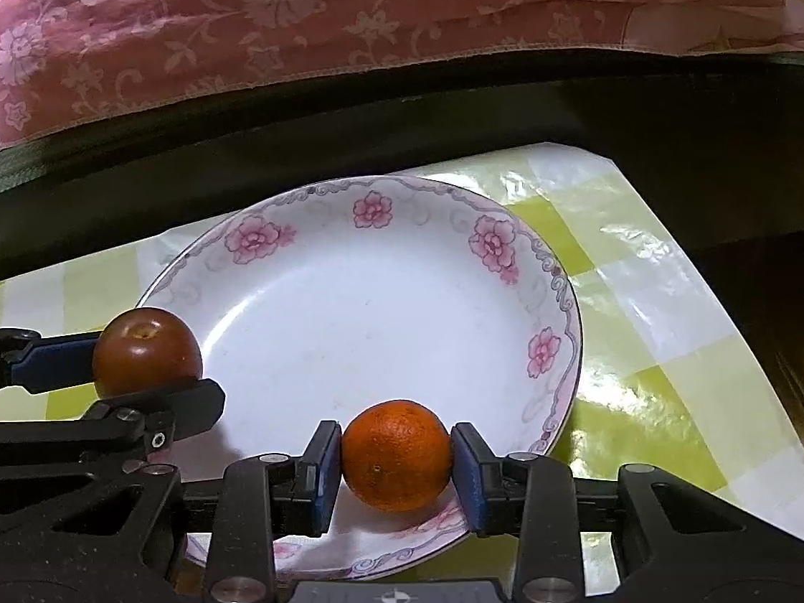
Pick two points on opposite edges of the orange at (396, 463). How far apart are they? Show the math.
Physical size ≈ 3.0 cm
Edge pixels: (396, 400), (396, 514)
Size in pixels = 514 - 400 = 114 px
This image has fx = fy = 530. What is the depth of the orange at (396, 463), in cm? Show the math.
Distance = focal length * physical size / size in pixels = 530 * 3.0 / 114 = 13.9 cm
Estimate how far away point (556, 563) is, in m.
0.062
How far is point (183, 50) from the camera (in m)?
0.240
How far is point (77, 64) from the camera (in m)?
0.232
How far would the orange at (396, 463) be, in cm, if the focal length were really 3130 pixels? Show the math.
Distance = focal length * physical size / size in pixels = 3130 * 3.0 / 114 = 82.4 cm
